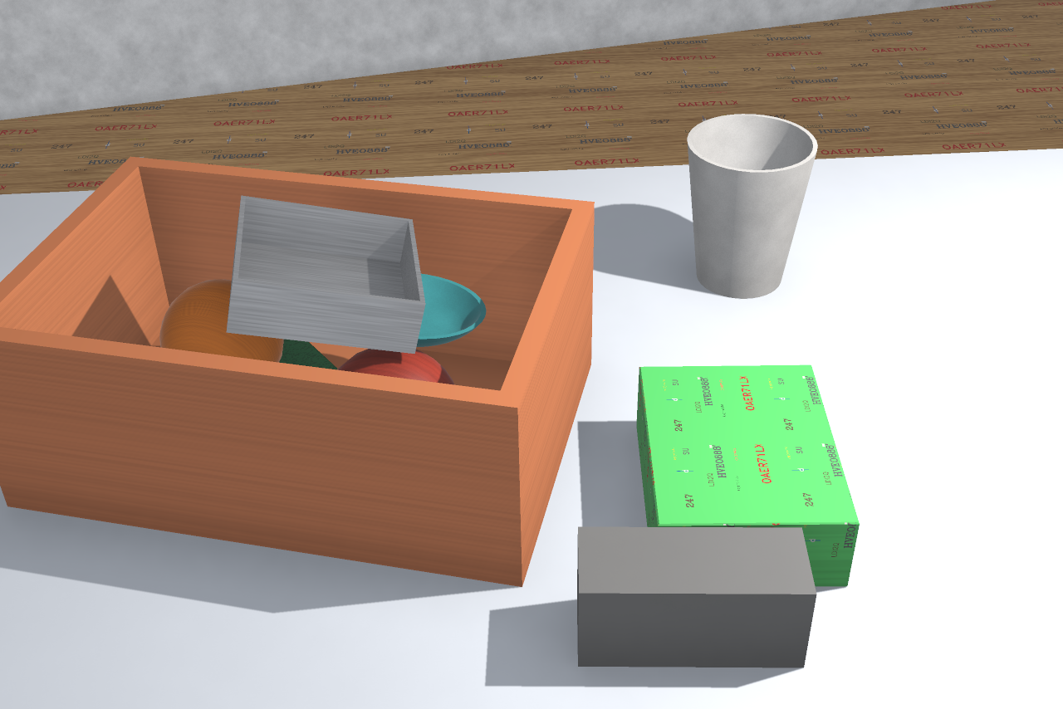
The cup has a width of 2.8 inches.
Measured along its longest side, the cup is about 5.0 inches.
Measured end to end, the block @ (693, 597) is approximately 4.4 inches.
